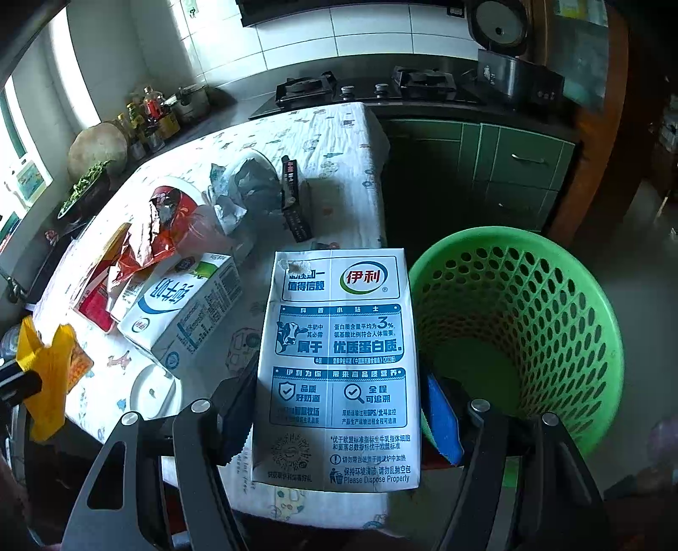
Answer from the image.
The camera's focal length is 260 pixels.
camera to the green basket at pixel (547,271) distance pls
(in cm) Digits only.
25.2

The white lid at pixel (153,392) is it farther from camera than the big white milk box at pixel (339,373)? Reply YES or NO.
YES

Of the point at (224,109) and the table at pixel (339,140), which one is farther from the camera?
point at (224,109)

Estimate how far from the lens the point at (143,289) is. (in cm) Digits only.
19.3

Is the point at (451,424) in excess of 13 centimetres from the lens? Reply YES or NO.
NO

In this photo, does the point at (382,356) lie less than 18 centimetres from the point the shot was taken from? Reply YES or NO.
YES

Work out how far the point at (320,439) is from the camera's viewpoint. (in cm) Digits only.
8.5

